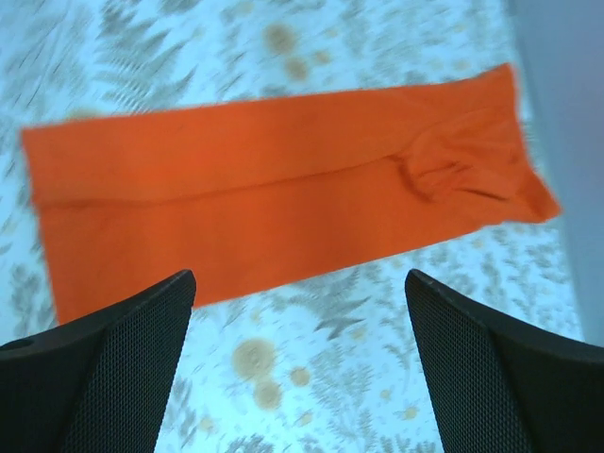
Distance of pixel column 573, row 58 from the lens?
Pixel column 573, row 58 sits about 501 mm away.
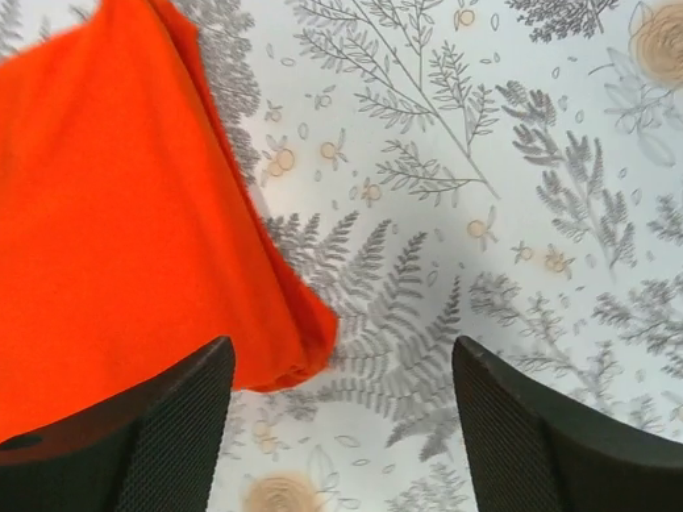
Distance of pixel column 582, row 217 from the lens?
Pixel column 582, row 217 sits about 254 mm away.
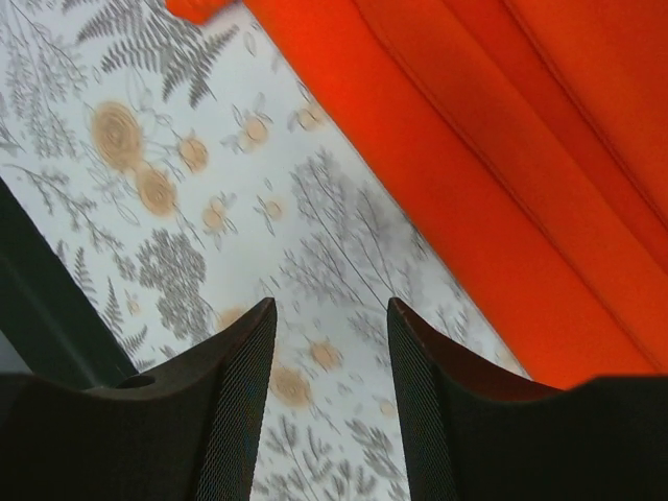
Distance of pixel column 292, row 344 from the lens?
Pixel column 292, row 344 sits about 250 mm away.
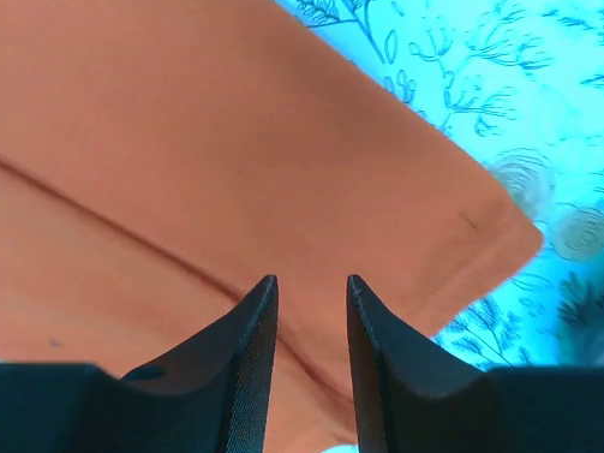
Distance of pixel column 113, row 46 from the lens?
Pixel column 113, row 46 sits about 175 mm away.
